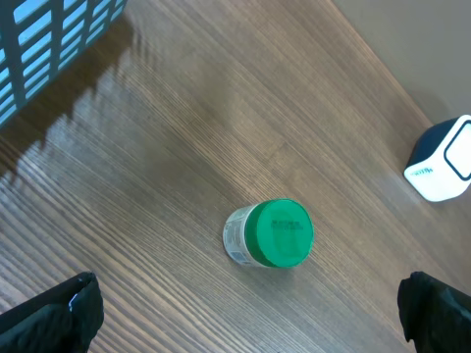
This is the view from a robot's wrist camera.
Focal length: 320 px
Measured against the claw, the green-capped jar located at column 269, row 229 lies right.
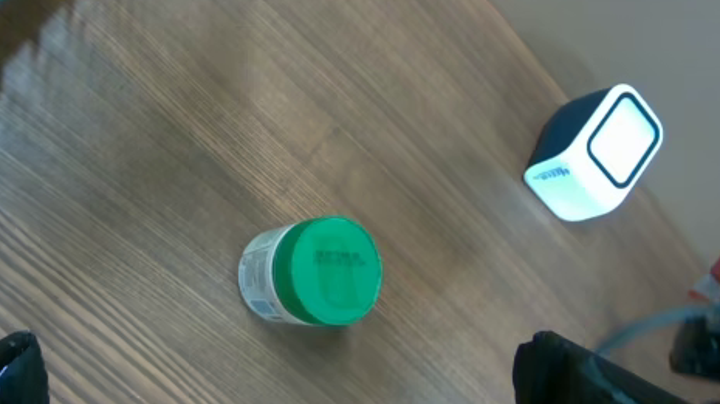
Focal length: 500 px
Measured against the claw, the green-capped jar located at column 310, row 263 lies right.
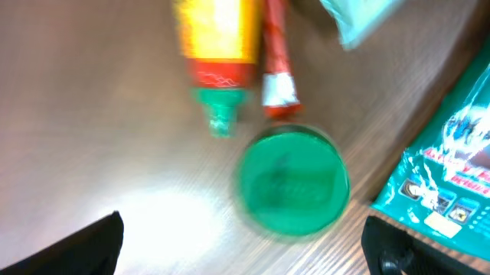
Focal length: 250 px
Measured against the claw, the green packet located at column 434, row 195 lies right.
